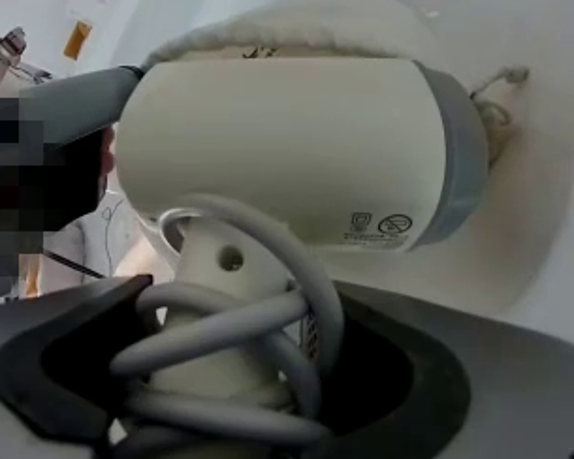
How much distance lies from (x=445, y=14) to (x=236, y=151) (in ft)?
0.881

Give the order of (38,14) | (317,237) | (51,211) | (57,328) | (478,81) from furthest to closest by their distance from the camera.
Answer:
(38,14), (478,81), (51,211), (317,237), (57,328)

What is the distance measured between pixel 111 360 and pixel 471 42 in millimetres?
307

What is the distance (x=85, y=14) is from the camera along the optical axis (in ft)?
2.827

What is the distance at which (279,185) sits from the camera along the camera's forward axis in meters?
0.084

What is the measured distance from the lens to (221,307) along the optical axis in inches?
2.88

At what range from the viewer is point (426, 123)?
0.081 m

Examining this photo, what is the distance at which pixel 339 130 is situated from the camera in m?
0.079

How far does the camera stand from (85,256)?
2.160 meters

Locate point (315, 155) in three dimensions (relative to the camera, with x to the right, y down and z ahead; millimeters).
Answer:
(8, -21, 80)

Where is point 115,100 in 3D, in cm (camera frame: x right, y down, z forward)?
(-7.5, -5.4, 10.1)

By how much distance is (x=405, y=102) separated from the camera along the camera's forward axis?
0.081m

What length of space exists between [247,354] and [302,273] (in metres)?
0.027

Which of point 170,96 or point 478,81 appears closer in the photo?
point 170,96

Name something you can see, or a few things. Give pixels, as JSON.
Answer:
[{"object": "cord", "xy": [232, 337]}]

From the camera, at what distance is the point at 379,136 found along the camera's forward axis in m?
0.080

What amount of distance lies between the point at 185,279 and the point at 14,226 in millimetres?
124

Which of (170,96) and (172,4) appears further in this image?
(172,4)
